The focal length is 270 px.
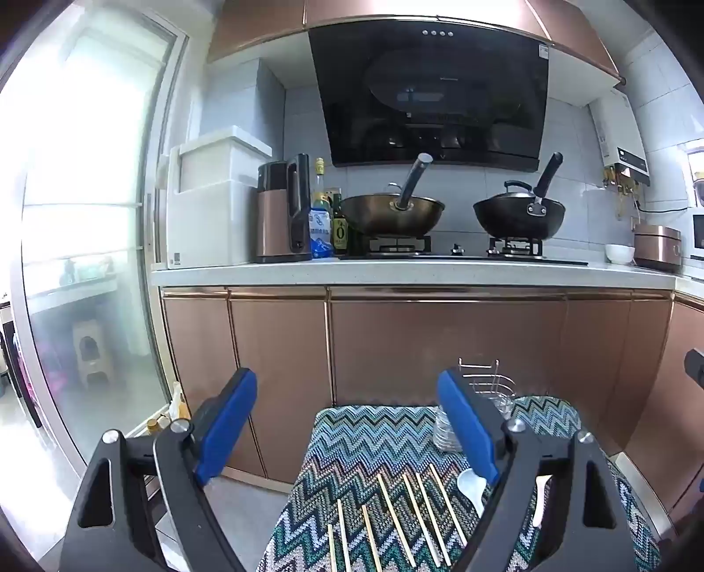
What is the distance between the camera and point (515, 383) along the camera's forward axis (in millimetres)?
556

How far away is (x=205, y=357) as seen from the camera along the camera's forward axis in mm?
692

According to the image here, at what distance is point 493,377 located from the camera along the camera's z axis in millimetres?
561

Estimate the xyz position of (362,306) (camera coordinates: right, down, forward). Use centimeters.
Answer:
(3.0, 2.3, 58.3)

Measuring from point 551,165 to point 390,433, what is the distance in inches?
27.70

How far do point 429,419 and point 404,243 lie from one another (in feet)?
1.824

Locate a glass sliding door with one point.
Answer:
(88,264)

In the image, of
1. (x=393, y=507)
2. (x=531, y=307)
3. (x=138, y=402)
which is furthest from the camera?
(x=138, y=402)

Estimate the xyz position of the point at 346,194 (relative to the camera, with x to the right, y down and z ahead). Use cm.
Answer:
(-1.1, -43.8, 110.6)

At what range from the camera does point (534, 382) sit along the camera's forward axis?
54.7cm

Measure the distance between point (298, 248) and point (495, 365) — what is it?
1.819ft

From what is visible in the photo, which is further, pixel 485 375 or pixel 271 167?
pixel 271 167

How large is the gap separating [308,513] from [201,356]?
554mm

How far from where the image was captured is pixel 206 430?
0.237 feet

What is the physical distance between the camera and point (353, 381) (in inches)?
24.57

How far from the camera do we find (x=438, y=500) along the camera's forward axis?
322 millimetres

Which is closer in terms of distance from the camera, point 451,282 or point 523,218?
point 451,282

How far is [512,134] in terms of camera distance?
796 millimetres
